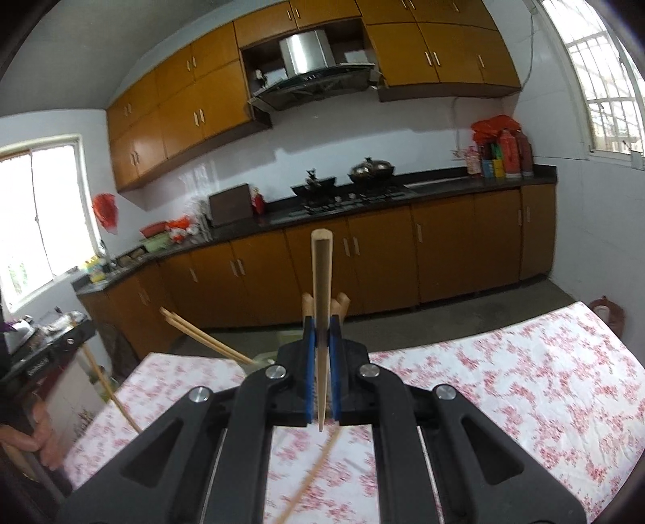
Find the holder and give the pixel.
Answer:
[264, 359]

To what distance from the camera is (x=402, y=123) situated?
164.9 cm

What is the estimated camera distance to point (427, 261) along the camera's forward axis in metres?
1.442

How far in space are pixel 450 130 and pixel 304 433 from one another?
213.5 cm

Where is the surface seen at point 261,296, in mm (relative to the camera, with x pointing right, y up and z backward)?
(-417, -236, -1687)

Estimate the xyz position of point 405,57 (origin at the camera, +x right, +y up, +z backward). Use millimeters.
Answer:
(556, 1364, -1147)

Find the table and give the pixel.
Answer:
[524, 382]

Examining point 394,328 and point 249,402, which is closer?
point 249,402

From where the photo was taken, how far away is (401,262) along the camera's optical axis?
146.9 cm

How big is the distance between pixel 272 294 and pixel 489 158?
1.976m

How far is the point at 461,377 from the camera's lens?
1.155 feet

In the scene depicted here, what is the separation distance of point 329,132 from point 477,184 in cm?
116.9

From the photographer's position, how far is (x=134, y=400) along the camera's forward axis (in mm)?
408

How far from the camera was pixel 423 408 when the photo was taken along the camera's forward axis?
6.6cm

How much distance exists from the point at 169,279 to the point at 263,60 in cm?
198.6

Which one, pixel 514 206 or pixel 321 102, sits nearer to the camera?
pixel 514 206

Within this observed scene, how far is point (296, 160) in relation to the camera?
1.874 m

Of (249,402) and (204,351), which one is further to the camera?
(204,351)

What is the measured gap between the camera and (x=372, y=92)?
159.4 centimetres
